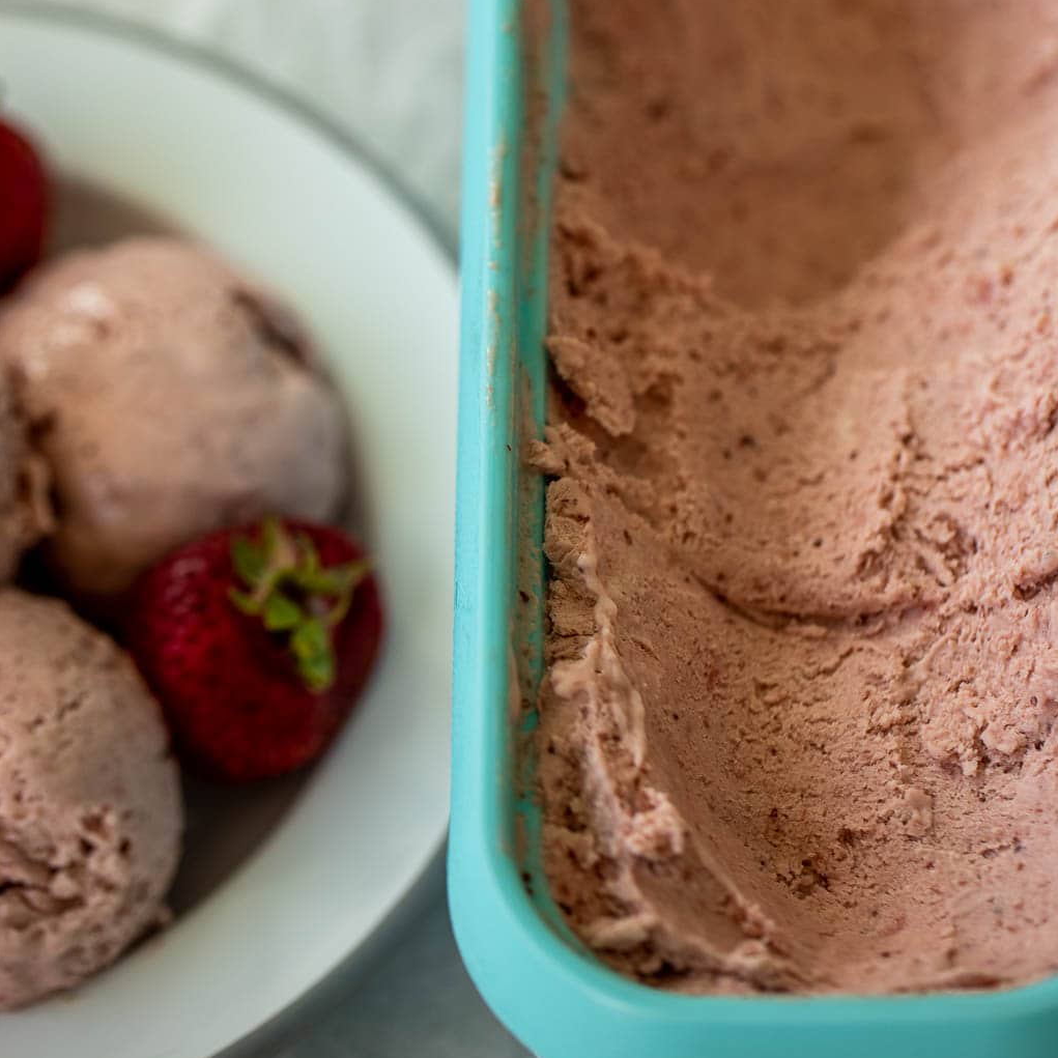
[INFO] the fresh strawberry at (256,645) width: 3.3 centimeters
